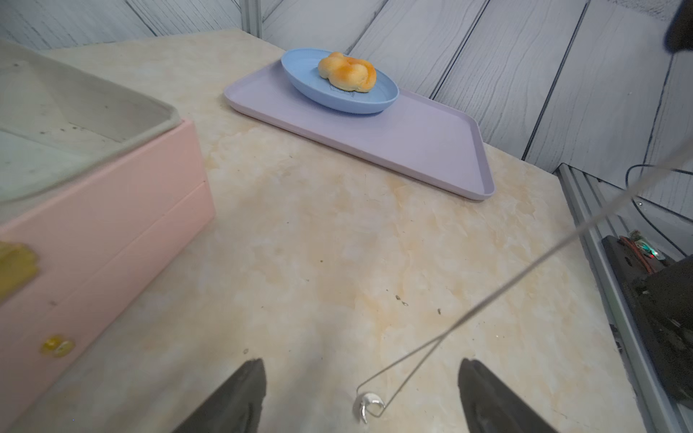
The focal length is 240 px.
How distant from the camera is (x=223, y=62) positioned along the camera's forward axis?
38.2 centimetres

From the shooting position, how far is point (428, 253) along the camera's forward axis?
0.235 meters

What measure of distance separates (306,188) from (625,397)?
1.043 feet

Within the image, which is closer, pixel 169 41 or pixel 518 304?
pixel 518 304

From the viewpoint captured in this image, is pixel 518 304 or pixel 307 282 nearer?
pixel 307 282

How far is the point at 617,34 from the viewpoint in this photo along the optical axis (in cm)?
37.9

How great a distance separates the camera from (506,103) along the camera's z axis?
471 millimetres

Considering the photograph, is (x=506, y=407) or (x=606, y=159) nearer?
(x=506, y=407)

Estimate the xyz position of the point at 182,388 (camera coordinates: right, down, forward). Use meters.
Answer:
(-0.089, 0.078, 0.125)

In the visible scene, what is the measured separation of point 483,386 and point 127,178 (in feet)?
0.544

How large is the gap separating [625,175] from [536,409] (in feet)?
1.768

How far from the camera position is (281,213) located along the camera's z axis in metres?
0.217

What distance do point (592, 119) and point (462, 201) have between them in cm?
35.7

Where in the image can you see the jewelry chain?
(473, 312)

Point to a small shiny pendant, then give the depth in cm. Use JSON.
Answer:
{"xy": [369, 402], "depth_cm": 14.4}

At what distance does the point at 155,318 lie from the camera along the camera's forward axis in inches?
5.55

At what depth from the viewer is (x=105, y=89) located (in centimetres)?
13.8

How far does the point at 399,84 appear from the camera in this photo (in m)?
0.513

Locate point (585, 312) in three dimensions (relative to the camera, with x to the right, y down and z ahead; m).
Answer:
(0.236, 0.080, 0.245)
